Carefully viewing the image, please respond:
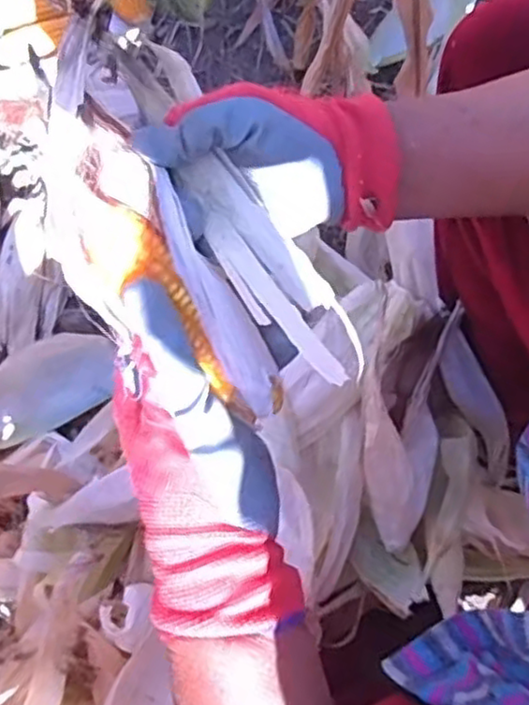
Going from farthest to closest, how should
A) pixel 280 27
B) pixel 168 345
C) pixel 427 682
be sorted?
1. pixel 280 27
2. pixel 427 682
3. pixel 168 345

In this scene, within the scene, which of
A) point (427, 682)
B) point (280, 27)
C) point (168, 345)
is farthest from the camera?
point (280, 27)

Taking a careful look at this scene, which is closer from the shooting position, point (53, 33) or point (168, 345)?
point (168, 345)

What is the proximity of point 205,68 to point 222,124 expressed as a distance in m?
0.624

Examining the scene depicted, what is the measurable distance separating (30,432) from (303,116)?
51.6cm

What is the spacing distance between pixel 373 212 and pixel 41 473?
0.355m

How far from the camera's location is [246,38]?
867 millimetres

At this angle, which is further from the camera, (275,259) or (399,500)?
(399,500)

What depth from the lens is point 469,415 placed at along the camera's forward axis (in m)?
0.631

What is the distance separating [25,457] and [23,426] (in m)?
0.033

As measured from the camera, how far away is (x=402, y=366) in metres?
0.617

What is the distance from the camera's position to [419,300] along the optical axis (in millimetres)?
631

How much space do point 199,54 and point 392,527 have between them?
631 millimetres

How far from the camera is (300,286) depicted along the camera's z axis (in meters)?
0.289

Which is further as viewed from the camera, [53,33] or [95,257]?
[53,33]

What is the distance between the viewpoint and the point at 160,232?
288 millimetres

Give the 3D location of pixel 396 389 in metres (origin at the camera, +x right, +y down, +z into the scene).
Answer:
(0.119, 0.031, 0.626)

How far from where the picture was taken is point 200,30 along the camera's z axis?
0.849 meters

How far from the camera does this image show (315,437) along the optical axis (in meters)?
0.594

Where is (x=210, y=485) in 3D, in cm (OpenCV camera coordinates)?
(-2.3, 5.4, 29.3)

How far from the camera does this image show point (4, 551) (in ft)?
2.319

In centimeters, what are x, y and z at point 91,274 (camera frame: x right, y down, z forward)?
(-7.4, -3.3, 28.3)

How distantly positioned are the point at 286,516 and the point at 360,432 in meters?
0.098
